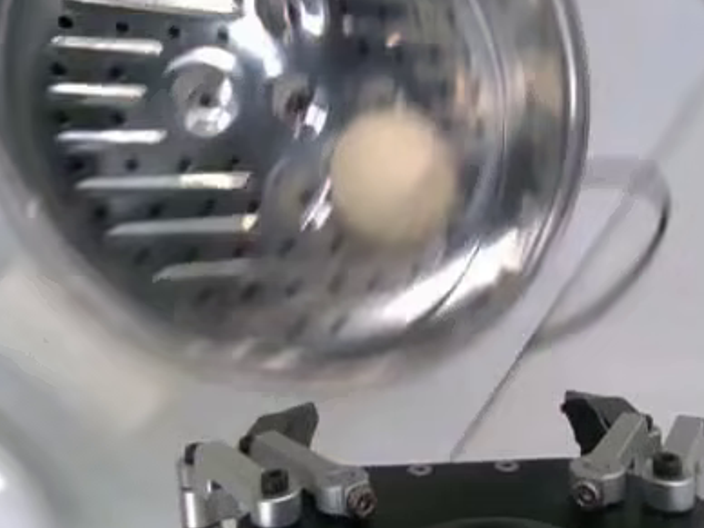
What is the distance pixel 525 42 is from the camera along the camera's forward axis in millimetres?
335

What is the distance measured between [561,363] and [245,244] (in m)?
0.353

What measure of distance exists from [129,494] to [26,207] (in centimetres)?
28.3

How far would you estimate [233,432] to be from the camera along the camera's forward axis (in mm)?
478

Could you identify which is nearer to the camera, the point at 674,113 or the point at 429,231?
the point at 429,231

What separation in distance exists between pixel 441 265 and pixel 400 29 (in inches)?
5.52

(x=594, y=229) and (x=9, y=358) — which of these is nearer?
(x=9, y=358)

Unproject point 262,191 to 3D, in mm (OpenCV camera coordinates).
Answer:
(-48, -40, 335)

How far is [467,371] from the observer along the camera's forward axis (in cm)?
55.9

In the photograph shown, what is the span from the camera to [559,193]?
31.3 cm

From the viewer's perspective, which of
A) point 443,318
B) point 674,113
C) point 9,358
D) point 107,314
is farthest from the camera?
point 674,113

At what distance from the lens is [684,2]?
64.3 cm

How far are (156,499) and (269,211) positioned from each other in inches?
10.15

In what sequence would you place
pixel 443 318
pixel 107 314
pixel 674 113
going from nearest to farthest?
1. pixel 107 314
2. pixel 443 318
3. pixel 674 113

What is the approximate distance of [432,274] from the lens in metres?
0.327

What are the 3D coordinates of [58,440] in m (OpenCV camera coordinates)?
(-0.203, 0.123, 0.435)

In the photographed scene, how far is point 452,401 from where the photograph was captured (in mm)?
551

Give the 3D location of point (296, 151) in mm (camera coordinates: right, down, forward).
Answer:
(-30, -63, 340)

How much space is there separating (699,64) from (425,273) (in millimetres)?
530

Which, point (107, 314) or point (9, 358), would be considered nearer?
point (107, 314)

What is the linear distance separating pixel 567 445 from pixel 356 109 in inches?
15.28

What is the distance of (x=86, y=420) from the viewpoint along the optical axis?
17.39 inches

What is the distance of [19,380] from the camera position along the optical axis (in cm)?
42.7
